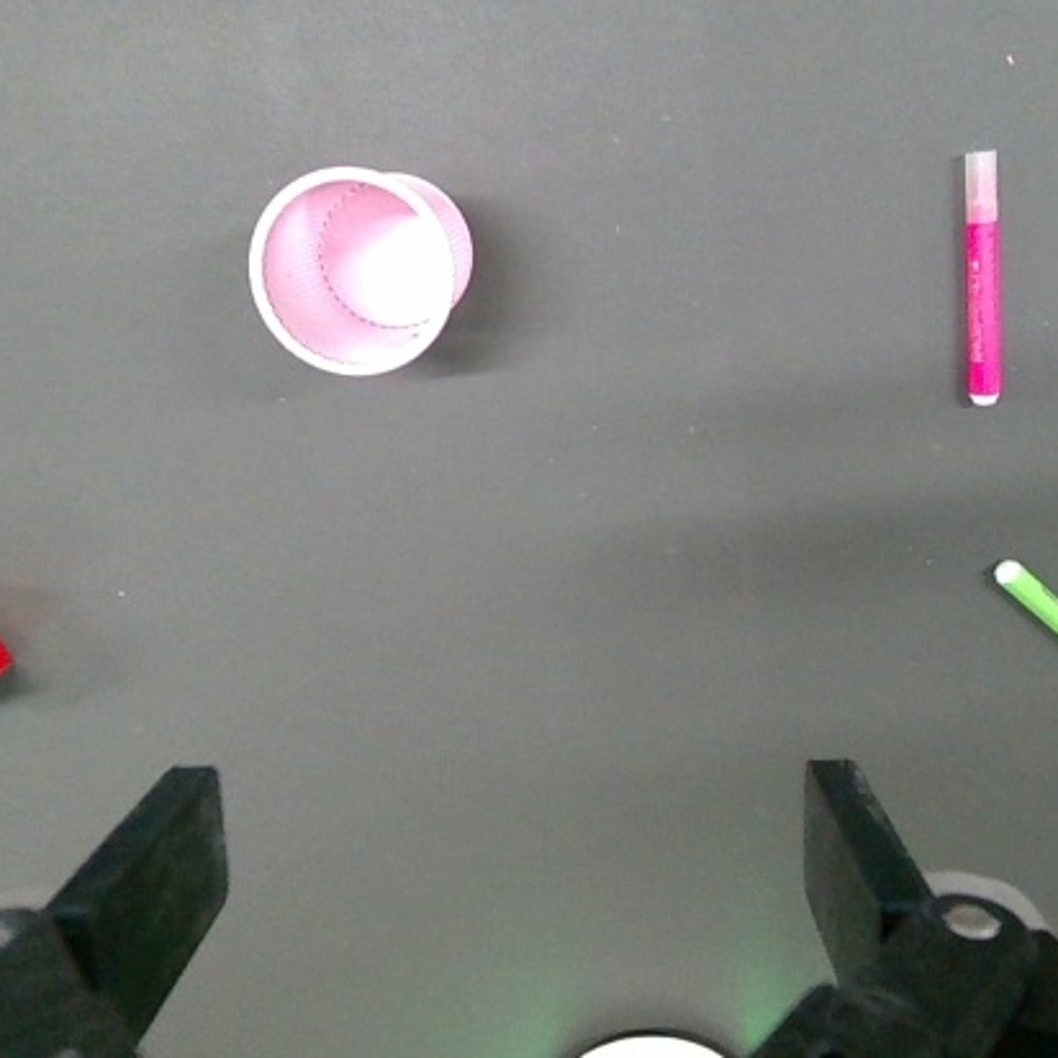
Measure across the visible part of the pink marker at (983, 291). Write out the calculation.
Actual size ≈ 13.1 cm
Endpoints: (983, 152), (983, 404)
Apparent size = 404 - 152 = 252 px
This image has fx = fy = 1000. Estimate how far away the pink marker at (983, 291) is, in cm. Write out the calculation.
Distance = focal length × actual size / apparent size = 1000 × 13.1 / 252 = 52.0 cm
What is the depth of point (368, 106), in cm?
50.8
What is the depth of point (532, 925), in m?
0.646
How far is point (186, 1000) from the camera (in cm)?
66.8
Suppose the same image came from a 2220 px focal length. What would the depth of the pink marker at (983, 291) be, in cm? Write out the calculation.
Distance = focal length × actual size / apparent size = 2220 × 13.1 / 252 = 115.4 cm
